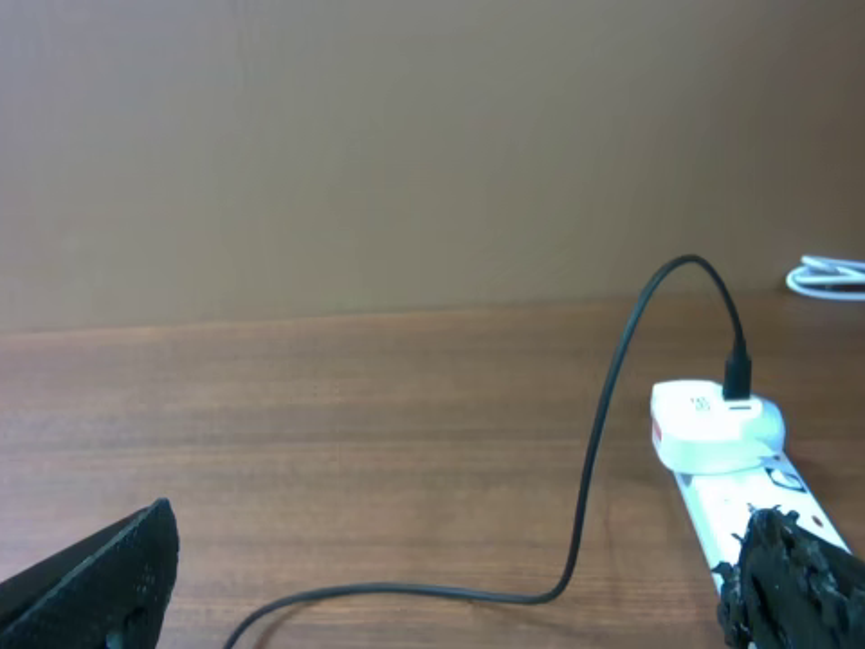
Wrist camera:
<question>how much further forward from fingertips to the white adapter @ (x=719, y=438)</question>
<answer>0.198 metres</answer>
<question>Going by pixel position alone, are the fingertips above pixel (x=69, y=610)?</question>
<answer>yes</answer>
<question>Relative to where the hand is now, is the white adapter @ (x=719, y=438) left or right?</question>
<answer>right</answer>
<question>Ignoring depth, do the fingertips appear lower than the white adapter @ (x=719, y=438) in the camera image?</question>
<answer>yes</answer>
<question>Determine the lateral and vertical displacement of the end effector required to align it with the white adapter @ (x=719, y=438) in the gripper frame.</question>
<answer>right: 0.144 metres / down: 0.122 metres</answer>
